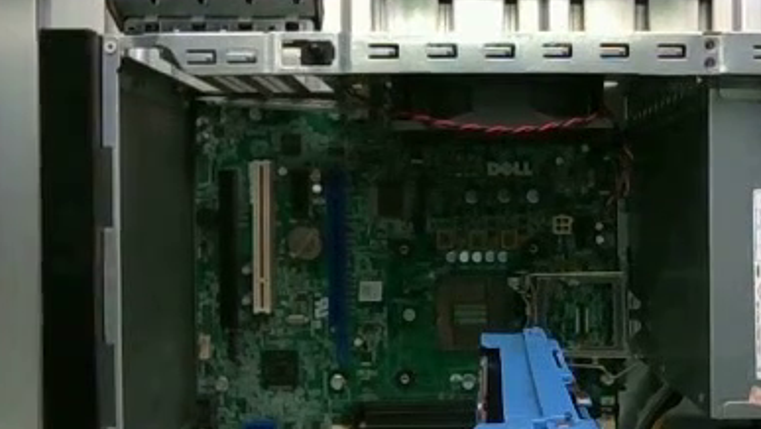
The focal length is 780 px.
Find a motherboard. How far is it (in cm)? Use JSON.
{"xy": [364, 243], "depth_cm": 44.8}
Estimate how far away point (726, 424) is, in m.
0.467
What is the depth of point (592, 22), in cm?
47.2
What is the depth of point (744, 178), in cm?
31.6
